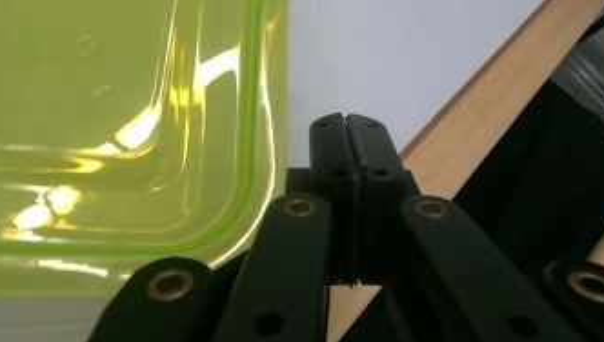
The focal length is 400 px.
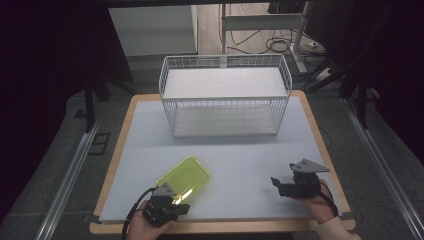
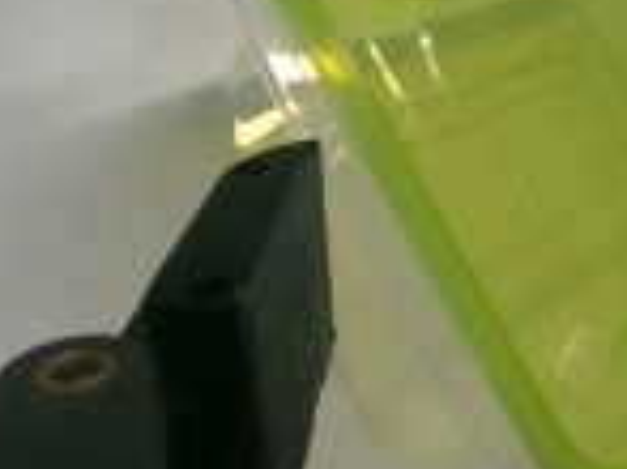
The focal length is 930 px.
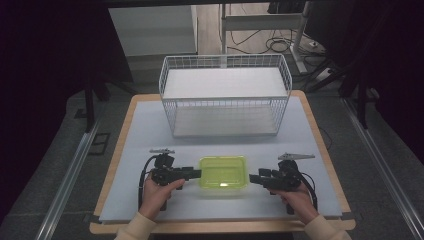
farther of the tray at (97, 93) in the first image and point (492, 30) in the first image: point (492, 30) in the first image
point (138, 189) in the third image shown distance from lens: 16.0 centimetres
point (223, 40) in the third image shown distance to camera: 18.1 centimetres
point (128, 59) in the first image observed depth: 13.4 centimetres
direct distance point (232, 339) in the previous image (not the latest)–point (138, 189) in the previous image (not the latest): 8.9 centimetres
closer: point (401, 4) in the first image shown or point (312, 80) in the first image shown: point (312, 80) in the first image shown
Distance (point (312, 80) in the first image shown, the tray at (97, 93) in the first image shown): 7.4 centimetres
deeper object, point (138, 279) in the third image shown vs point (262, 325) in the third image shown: point (138, 279) in the third image shown
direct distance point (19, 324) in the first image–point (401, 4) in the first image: 17.9 centimetres
